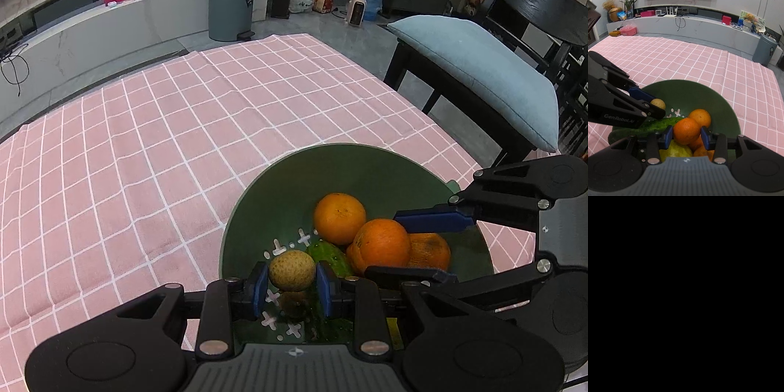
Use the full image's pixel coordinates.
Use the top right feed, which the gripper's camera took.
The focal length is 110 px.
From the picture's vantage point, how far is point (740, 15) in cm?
121.1

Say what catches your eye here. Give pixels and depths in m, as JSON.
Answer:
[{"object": "green bowl", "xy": [704, 93], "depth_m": 0.216}, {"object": "orange", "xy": [686, 130], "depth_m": 0.134}]

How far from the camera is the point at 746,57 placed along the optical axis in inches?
52.10

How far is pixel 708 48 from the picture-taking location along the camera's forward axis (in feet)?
1.591

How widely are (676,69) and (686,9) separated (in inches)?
67.68

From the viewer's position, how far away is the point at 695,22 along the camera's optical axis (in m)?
1.368

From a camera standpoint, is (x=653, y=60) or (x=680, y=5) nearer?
(x=653, y=60)

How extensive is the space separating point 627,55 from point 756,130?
0.553 m

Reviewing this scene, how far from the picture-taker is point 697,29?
1.431 meters

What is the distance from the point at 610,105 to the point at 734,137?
0.561ft

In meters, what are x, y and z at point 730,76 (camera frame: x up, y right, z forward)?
(0.074, 0.151, 0.363)

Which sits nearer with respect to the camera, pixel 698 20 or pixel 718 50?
pixel 718 50

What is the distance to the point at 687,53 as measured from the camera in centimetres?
44.0

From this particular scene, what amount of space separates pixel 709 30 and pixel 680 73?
4.625ft

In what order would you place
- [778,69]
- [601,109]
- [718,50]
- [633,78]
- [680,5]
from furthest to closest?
[680,5], [778,69], [718,50], [633,78], [601,109]

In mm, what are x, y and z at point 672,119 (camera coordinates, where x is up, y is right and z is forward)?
(-38, -23, 193)

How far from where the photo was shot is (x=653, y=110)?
15.2 centimetres

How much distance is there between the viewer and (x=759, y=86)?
344mm
